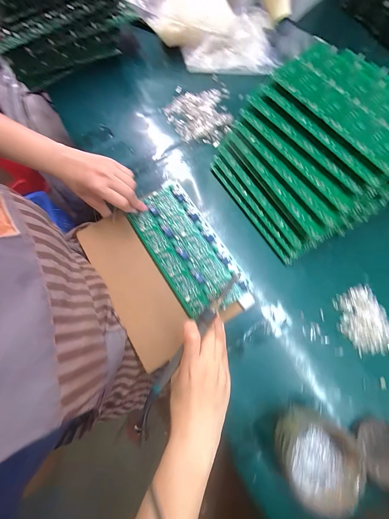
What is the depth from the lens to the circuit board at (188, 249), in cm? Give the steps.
Edges: (150, 193), (224, 308)
Real size across the line of sight: about 22.3 cm
Size in pixels = sqrt((224 - 150)^2 + (308 - 193)^2) = 137 px
Focal length: about 210 px
Depth = focal length * real size / size in pixels = 210 * 22.3 / 137 = 34.2 cm
